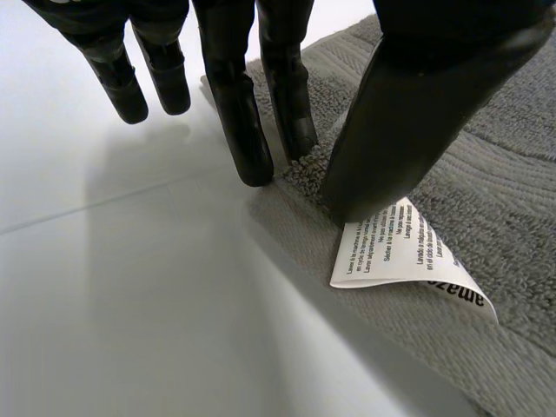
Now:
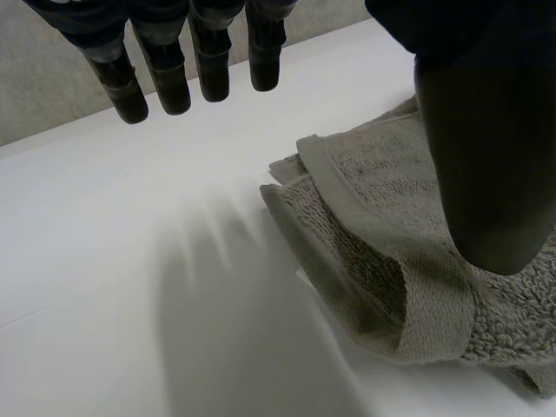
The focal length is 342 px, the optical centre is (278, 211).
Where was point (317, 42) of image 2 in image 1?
out of view
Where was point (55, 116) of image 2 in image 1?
out of view
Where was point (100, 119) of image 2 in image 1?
out of view
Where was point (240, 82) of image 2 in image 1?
out of view
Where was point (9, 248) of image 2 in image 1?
[72, 97]
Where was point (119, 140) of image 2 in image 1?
out of view
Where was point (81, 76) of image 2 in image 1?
out of view
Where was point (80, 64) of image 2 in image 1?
out of view
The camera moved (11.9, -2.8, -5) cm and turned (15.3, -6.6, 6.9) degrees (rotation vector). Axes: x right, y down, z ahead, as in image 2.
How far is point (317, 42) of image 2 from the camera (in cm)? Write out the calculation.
In image 1: out of view, so can't triangulate
Depth by eye ≈ 70.1 cm
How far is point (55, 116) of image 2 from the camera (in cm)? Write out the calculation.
In image 1: out of view, so can't triangulate
Depth by eye ≈ 63.5 cm
